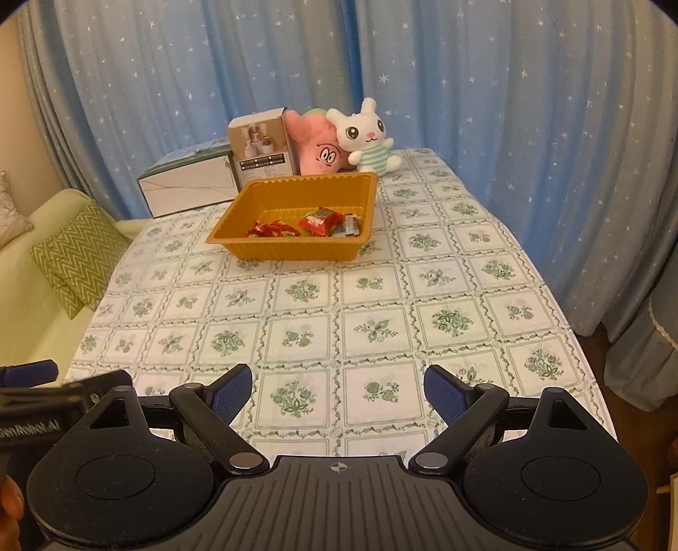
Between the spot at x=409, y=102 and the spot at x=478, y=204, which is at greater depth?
Of the spot at x=409, y=102 and the spot at x=478, y=204, the one with the larger depth is the spot at x=409, y=102.
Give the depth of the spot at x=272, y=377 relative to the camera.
Relative to the camera, the spot at x=272, y=377 sits at a depth of 36.4 cm.
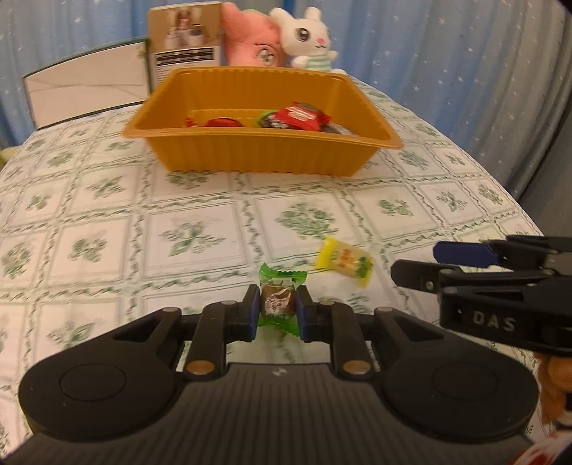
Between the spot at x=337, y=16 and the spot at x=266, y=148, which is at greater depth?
Of the spot at x=337, y=16 and the spot at x=266, y=148, the one with the larger depth is the spot at x=337, y=16.
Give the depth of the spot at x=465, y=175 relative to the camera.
Relative to the camera, the spot at x=465, y=175 sits at a depth of 32.9 cm.
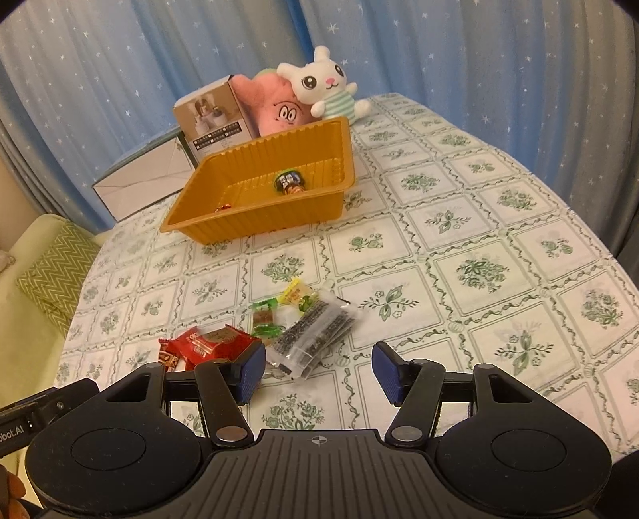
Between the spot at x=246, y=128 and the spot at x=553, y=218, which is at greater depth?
Of the spot at x=246, y=128 and the spot at x=553, y=218, the one with the larger depth is the spot at x=246, y=128.
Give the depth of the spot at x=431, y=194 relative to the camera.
Relative to the camera, the spot at x=431, y=194 sits at a depth of 35.1 cm.
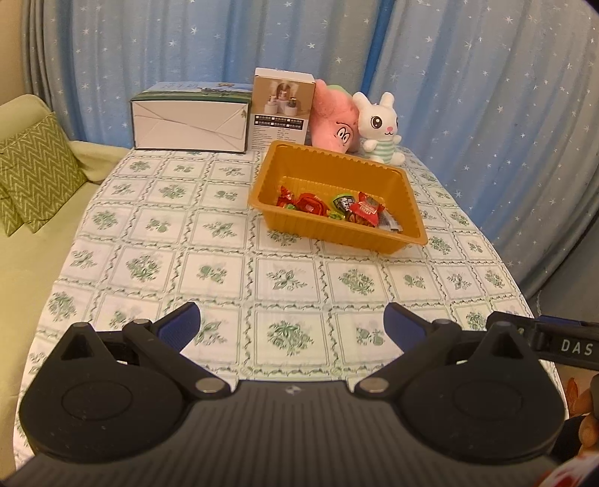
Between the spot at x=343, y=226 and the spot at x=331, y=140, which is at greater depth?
Of the spot at x=343, y=226 and the spot at x=331, y=140, the one with the larger depth is the spot at x=331, y=140.
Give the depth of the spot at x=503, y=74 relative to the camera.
Relative to the camera, the spot at x=503, y=74 sits at a depth of 59.8 cm.
